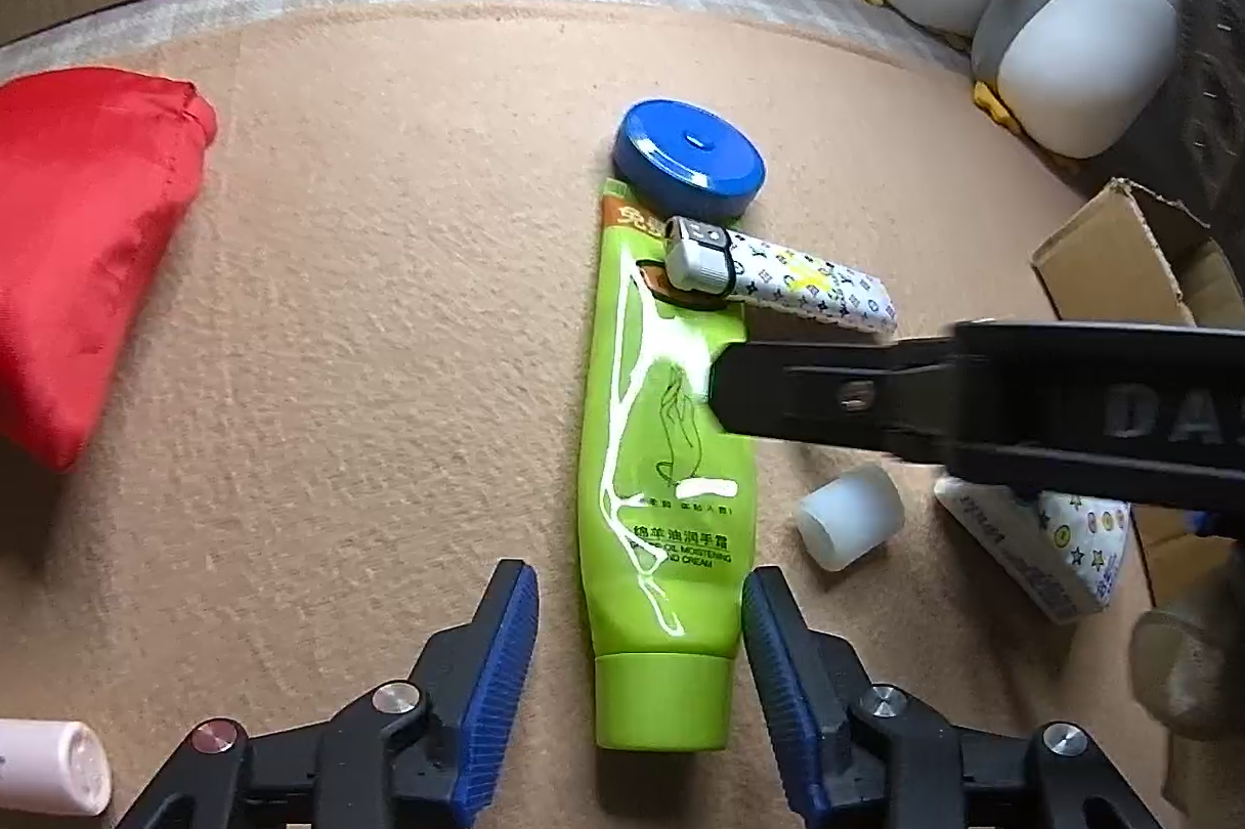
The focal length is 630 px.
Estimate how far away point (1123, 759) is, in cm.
16.7
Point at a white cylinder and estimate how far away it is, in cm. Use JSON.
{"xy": [849, 516], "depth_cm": 15.4}
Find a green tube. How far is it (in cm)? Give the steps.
Location: (667, 488)
Edge pixels: (580, 466), (754, 466)
Size in pixels = 754 − 580 = 174 px
Actual size ≈ 4.1 cm
Distance from the camera = focal length × actual size ÷ size in pixels = 630 × 4.1 ÷ 174 = 14.8 cm
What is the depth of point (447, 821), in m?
0.07
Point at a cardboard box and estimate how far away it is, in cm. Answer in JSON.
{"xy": [1133, 257], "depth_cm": 20.2}
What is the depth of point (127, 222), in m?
0.10
